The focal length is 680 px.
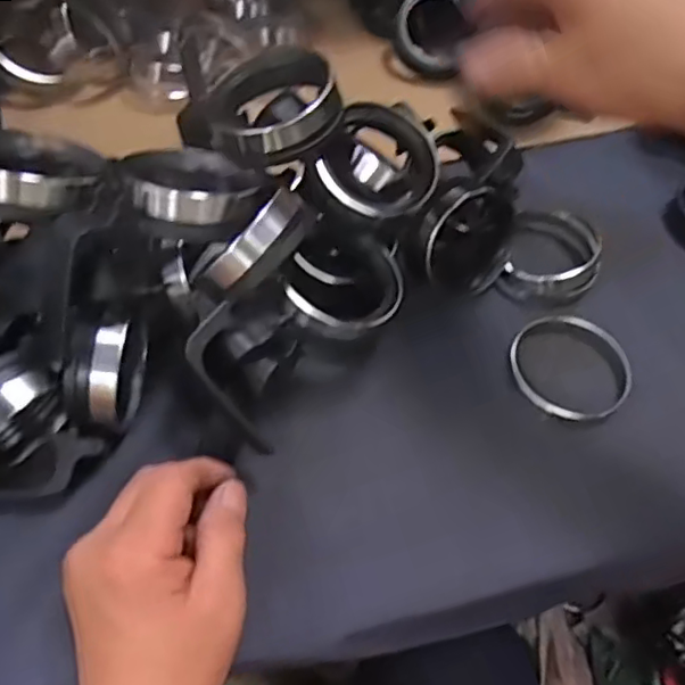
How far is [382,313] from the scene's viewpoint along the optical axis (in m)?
0.362

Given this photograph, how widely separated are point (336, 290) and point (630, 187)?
0.260 m

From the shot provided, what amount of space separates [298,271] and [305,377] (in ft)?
0.201

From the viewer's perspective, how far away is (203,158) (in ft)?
1.182

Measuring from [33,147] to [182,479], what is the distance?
0.187 metres

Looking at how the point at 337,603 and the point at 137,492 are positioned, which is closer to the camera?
the point at 137,492

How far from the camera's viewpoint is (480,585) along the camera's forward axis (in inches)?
14.13

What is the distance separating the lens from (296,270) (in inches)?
15.27

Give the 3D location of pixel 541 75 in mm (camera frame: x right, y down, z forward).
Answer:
(79, -107, 273)

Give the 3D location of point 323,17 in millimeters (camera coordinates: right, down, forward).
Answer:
(-18, -306, 641)

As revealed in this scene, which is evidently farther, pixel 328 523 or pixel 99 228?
pixel 328 523

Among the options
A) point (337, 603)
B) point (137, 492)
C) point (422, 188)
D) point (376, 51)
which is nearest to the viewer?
point (137, 492)

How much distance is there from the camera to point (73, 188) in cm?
32.0

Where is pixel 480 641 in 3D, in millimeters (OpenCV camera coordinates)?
(91, 197, 450)

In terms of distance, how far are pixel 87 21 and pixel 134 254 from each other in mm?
310

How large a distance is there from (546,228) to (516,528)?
21.6cm

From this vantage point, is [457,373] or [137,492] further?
[457,373]

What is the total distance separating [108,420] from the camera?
338 mm

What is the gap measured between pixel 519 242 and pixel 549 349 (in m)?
0.101

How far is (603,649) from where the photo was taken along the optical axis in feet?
2.575

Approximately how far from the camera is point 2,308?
343 mm

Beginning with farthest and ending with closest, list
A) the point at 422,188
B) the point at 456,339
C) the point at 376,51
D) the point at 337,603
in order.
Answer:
the point at 376,51 → the point at 456,339 → the point at 422,188 → the point at 337,603

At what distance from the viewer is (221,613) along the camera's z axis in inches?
11.04
